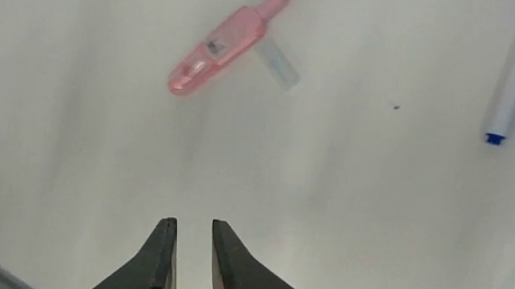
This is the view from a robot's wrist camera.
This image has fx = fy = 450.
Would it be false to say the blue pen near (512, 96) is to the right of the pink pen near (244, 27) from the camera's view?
No
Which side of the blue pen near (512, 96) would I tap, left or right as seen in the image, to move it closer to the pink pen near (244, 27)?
Right
